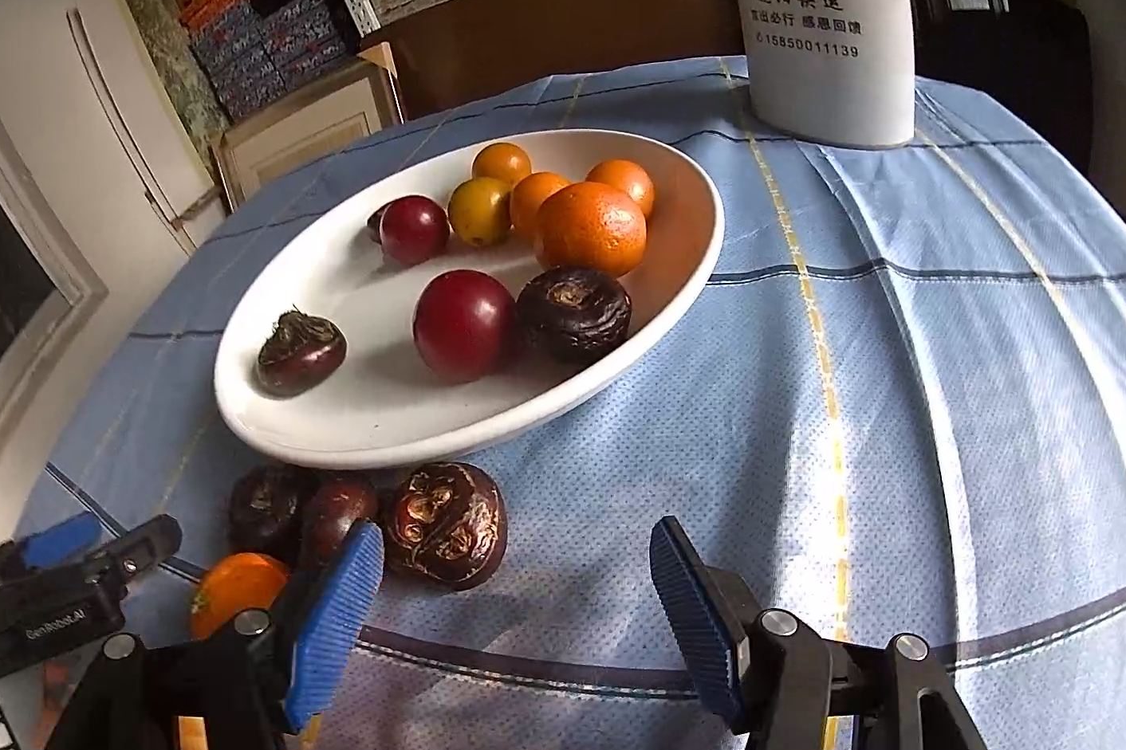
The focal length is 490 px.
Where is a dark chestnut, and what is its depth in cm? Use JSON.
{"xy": [446, 516], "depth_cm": 14.1}
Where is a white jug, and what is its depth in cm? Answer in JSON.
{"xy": [858, 92], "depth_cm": 22.1}
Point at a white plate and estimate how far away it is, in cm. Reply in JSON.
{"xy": [379, 412], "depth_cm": 19.5}
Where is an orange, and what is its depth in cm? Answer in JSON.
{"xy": [588, 225], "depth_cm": 17.6}
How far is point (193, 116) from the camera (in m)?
1.094
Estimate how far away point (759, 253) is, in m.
0.205
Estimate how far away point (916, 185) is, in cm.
20.8
